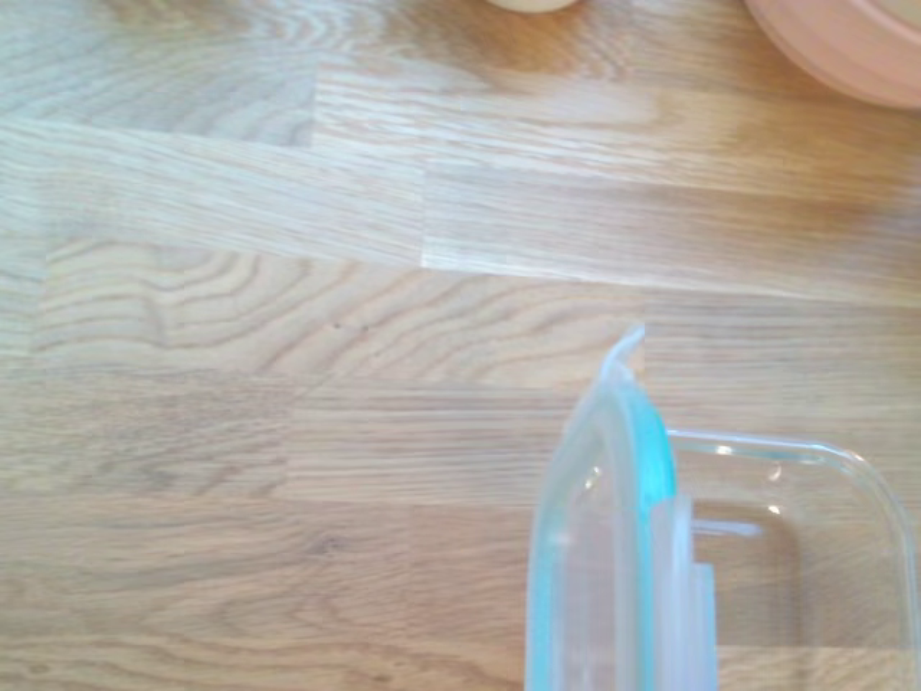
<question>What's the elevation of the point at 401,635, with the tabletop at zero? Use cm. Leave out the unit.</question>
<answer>0.0</answer>
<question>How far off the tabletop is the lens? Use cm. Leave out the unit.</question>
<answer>34.6</answer>
